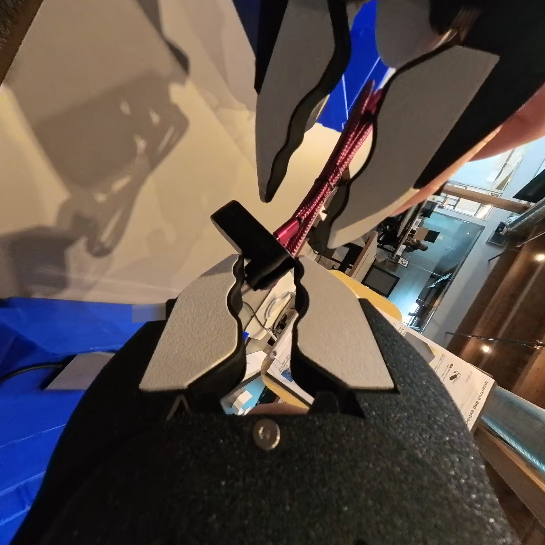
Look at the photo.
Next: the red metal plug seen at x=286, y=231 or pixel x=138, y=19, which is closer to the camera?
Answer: It's the red metal plug seen at x=286, y=231.
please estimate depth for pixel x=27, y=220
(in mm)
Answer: I'd say 191 mm.
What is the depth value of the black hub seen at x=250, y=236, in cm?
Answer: Its depth is about 13.1 cm.
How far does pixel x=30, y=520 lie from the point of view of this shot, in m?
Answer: It's about 0.042 m away.
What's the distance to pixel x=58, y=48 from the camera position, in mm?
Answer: Pixel x=58, y=48 sits about 163 mm away.
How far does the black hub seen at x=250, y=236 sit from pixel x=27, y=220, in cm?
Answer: Just about 20.2 cm.
